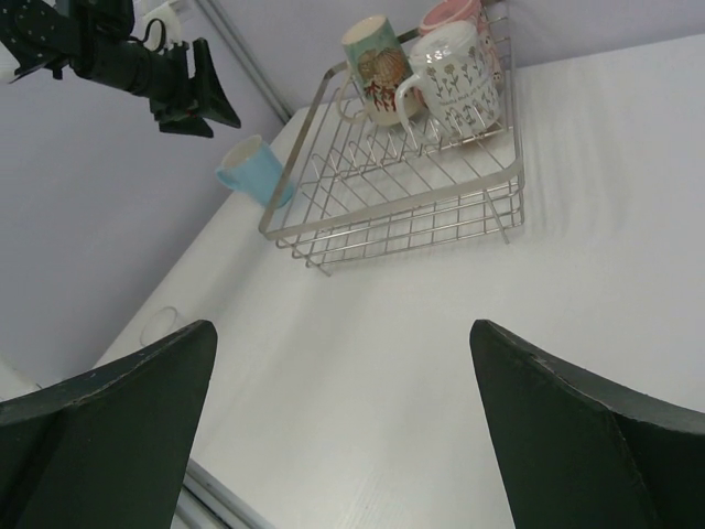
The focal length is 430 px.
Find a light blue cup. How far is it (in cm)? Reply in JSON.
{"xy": [250, 170], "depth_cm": 69.8}
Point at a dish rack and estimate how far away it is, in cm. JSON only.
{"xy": [380, 190], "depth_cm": 63.9}
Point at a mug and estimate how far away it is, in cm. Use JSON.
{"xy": [378, 65], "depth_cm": 63.1}
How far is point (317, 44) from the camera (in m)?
0.836
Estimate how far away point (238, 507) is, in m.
0.429
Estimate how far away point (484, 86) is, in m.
0.531
